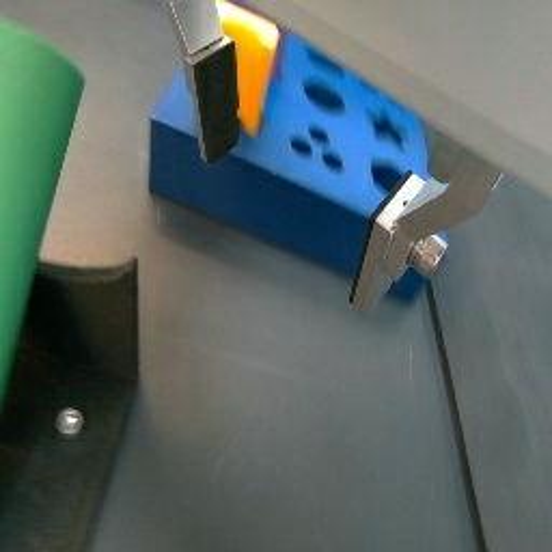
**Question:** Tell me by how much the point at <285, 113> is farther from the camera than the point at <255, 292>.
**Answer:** The point at <285, 113> sits deeper in the scene than the point at <255, 292>, by 0.040 m.

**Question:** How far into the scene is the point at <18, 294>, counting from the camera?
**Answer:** The camera sees the point at <18, 294> at a depth of 0.124 m.

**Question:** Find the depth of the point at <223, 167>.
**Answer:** In camera coordinates, the point at <223, 167> has a depth of 0.243 m.

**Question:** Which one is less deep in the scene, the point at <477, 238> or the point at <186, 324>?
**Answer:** Comparing the point at <477, 238> with the point at <186, 324>, the nearer to the camera is the point at <186, 324>.

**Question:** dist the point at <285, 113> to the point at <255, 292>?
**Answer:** From the point at <285, 113> to the point at <255, 292> it is 0.122 m.

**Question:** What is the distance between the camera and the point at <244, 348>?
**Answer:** Along the camera's viewing axis, the point at <244, 348> is 0.220 m out.

